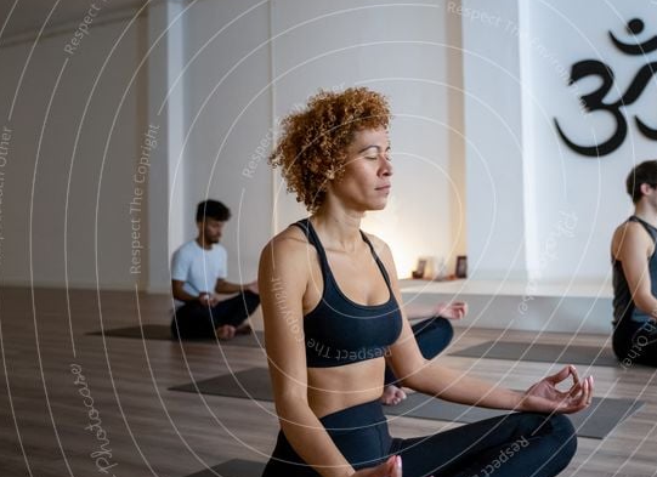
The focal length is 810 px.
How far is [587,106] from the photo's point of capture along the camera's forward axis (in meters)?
6.99

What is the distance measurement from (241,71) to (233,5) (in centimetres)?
74

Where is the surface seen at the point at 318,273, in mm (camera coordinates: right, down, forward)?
(-21, 79, 1811)

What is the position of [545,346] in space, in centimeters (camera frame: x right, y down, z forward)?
(141, 70, 515)

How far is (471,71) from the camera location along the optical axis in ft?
24.5

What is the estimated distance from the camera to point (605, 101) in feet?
22.5

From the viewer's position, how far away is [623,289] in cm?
427

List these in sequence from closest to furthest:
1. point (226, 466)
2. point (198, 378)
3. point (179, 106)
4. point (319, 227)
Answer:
point (319, 227)
point (226, 466)
point (198, 378)
point (179, 106)

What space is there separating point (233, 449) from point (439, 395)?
3.76ft

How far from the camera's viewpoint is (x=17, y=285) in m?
11.7

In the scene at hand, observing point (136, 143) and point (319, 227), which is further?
point (136, 143)

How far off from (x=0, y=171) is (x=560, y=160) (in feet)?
27.4

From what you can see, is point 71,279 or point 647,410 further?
point 71,279

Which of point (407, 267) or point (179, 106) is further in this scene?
point (179, 106)

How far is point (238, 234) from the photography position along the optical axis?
9.53 m

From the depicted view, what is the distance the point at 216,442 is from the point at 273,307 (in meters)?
1.47

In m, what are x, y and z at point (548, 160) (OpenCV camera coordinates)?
(2.00, -0.71, 7.26)

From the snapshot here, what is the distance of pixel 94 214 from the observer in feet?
36.3

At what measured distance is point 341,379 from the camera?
6.03 ft

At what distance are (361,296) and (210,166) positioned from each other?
8135 mm

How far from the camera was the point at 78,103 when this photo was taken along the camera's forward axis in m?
11.2

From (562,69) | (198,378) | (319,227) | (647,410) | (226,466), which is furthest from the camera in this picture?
(562,69)

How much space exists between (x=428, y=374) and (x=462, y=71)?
20.1 feet
